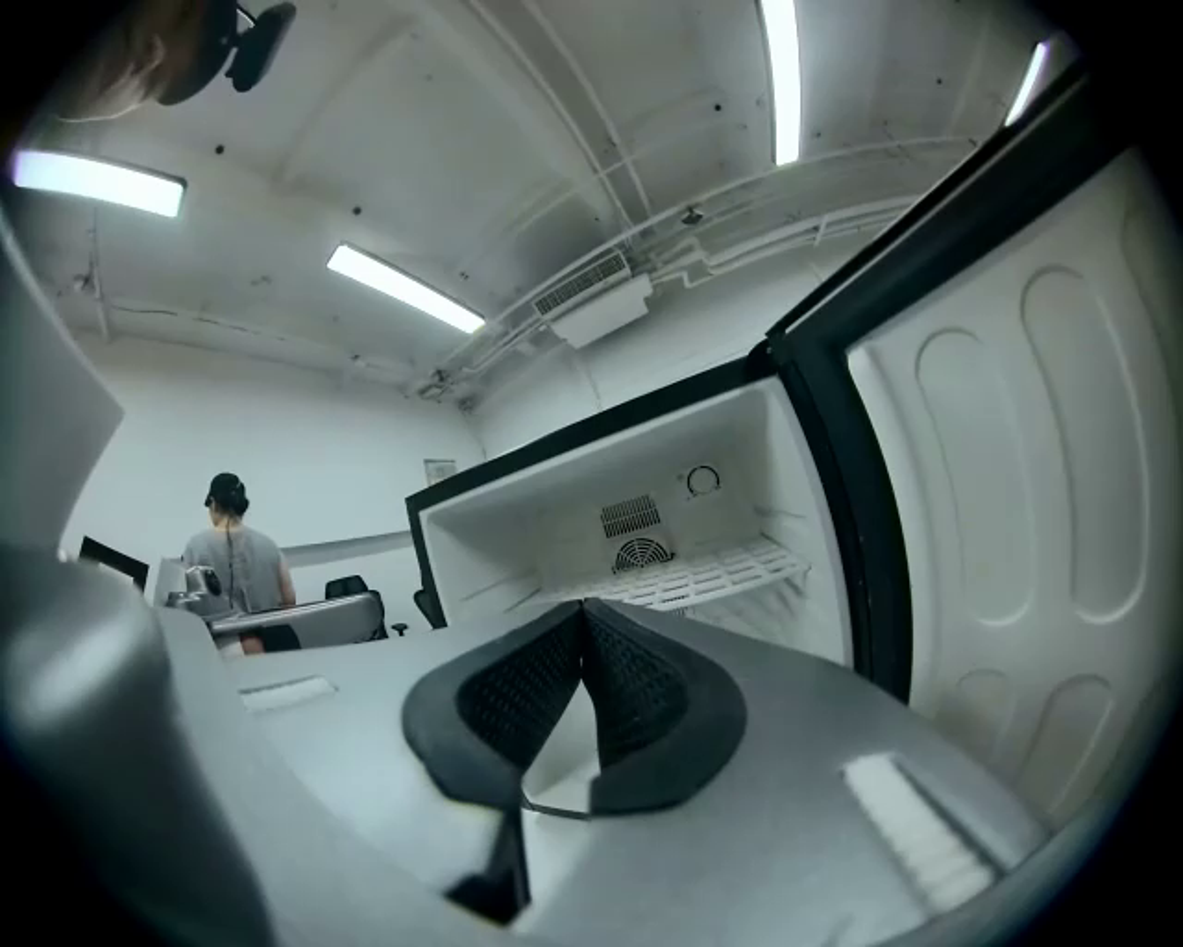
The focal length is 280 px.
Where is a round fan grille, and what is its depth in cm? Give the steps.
Position in the image: (640, 552)
Edges: (615, 557), (664, 547)
Apparent span = √((664 − 615)² + (557 − 547)²) = 50 px
True span ≈ 7.5 cm
Distance from the camera = focal length × true span ÷ apparent span = 280 × 7.5 ÷ 50 = 42.0 cm
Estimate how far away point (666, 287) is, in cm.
248.8
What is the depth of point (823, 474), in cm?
16.1
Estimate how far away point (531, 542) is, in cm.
45.8
